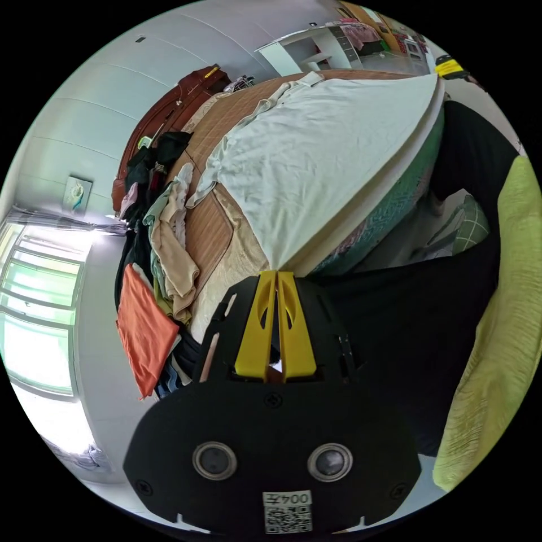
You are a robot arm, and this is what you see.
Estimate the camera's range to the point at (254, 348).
68 mm
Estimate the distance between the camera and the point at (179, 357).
412 mm
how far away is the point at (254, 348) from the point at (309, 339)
27 mm
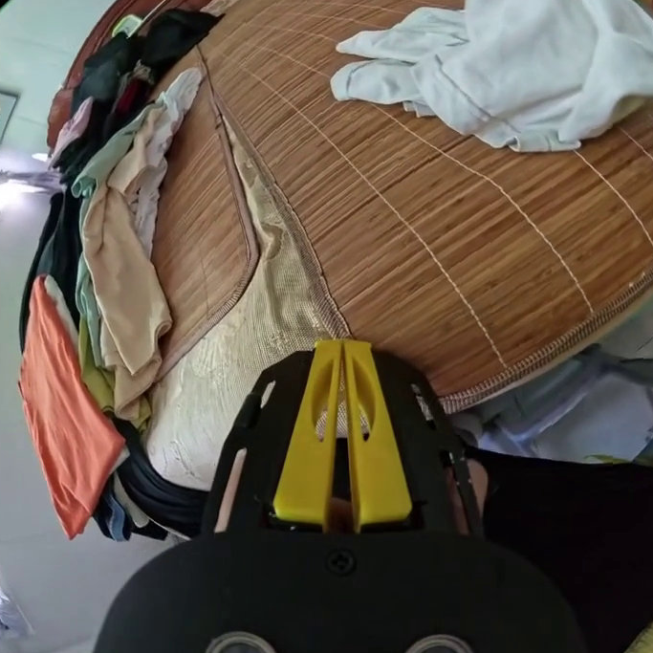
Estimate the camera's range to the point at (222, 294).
285 mm
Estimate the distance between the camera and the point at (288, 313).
204 mm
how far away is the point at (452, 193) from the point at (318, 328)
134 mm
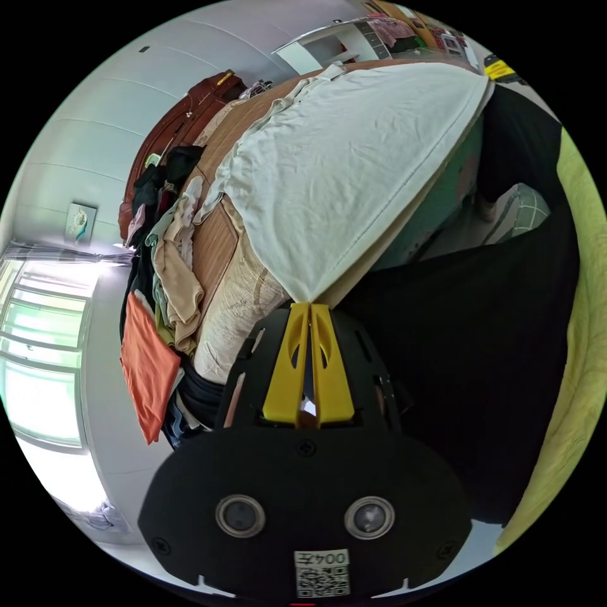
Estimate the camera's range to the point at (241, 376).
73 mm
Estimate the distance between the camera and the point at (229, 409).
61 mm
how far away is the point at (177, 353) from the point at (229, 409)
440 mm
